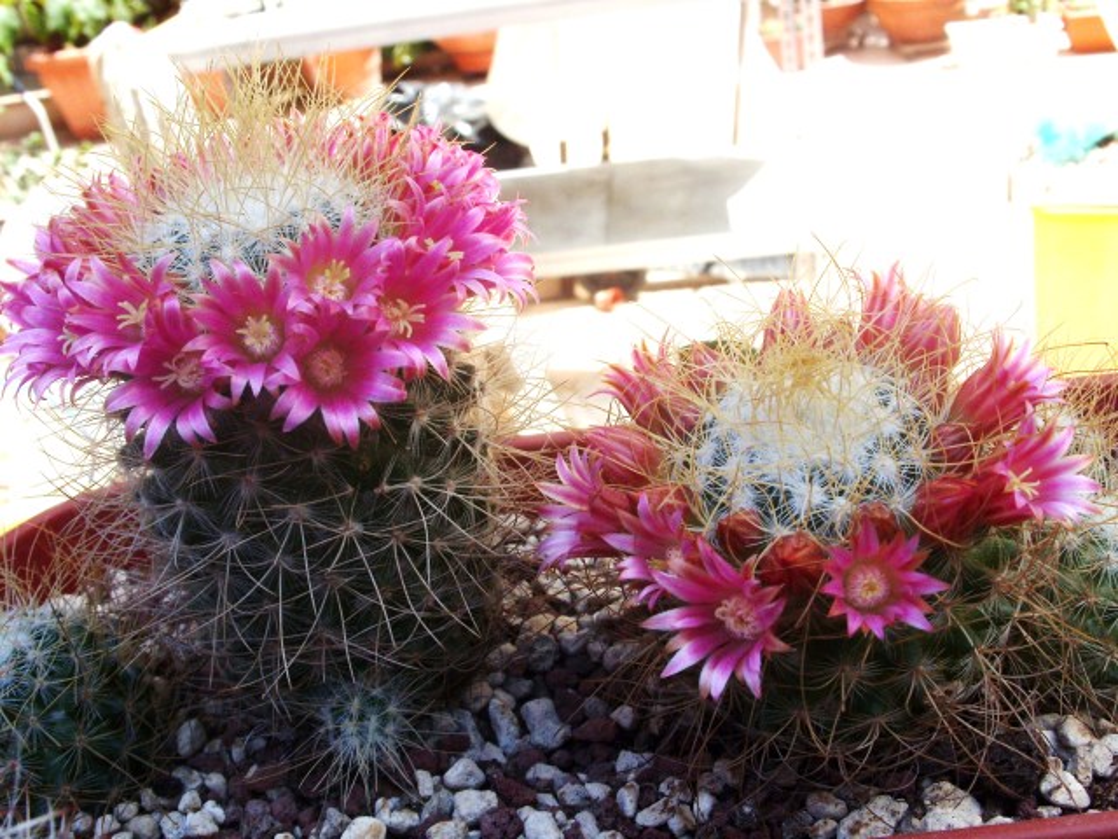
- the magenta flower at pixel 718,623 camera range: 0.278 m.
- the ribbed cactus body at pixel 331,542 camera range: 0.301 m.
- the crown of flowers at pixel 813,478 camera range: 0.287 m.
- point 472,682 camera range: 0.342 m.
- point 687,383 camera range: 0.318 m.
- point 697,656 camera range: 0.276 m.
